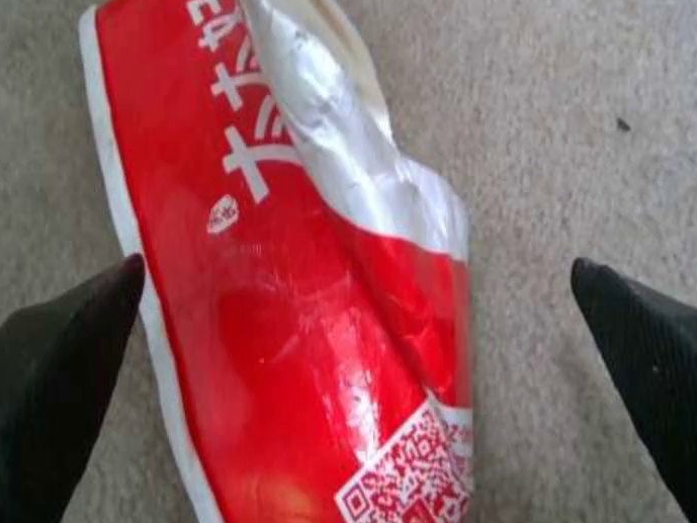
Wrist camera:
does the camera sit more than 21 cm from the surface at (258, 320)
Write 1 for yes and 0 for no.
0
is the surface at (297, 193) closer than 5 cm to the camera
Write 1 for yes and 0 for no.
0
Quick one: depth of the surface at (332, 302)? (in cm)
11.8 cm
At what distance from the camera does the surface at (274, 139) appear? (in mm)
128 mm
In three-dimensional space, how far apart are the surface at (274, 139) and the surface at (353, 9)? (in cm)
6.8 cm
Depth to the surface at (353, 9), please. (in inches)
6.9 in
